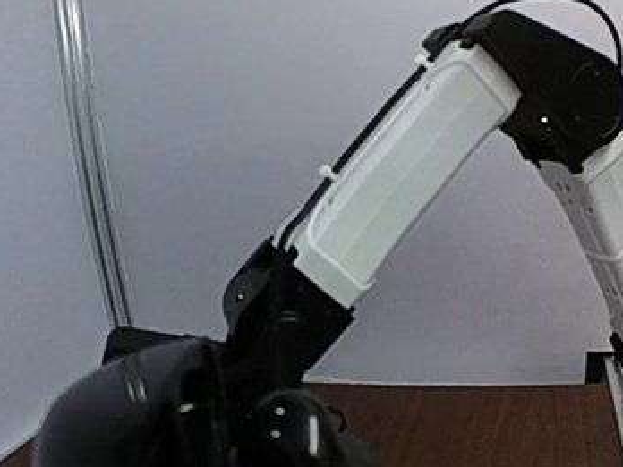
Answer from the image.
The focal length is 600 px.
Is the separation between the spot at pixel (15, 297) and the camera under 0.5 m?

no

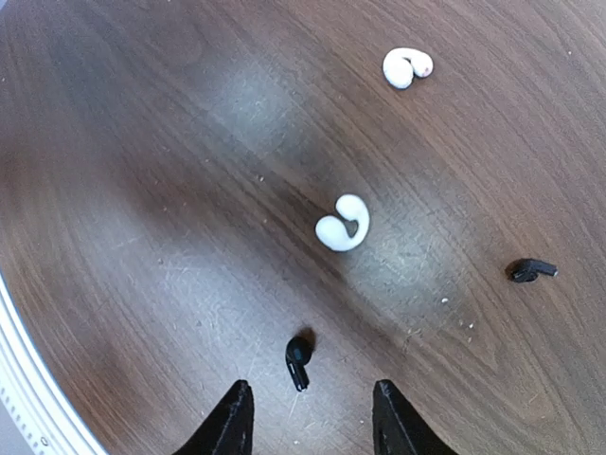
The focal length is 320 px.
Is the separation between the spot at pixel (82, 375) and the camera under 0.32 m?

yes

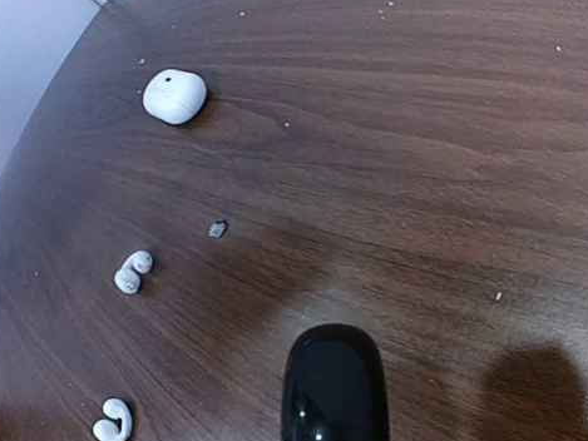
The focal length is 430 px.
Is the separation between the spot at pixel (408, 246) and the camera under 0.2 m?

yes

